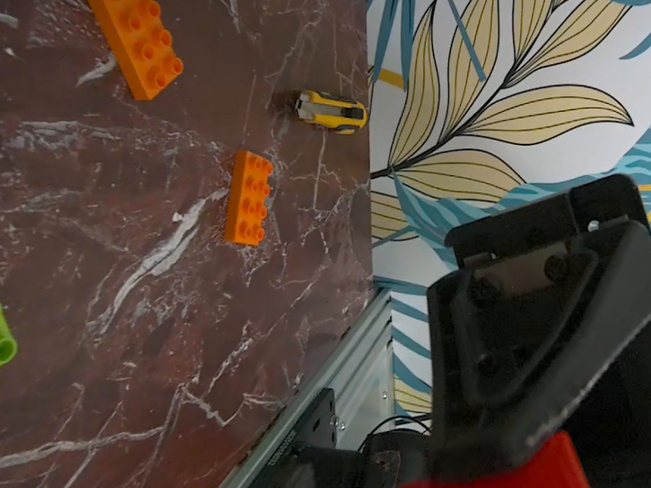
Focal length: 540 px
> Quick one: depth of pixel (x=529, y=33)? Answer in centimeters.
62.4 centimeters or so.
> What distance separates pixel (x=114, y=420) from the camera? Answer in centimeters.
Its depth is about 36.3 centimeters.
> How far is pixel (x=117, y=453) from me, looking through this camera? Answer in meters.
About 0.367 meters.
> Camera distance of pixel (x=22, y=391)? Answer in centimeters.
Roughly 31.0 centimeters from the viewpoint.
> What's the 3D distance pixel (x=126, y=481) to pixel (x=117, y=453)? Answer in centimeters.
It comes to 2.1 centimeters.
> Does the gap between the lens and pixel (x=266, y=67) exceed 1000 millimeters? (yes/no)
No.
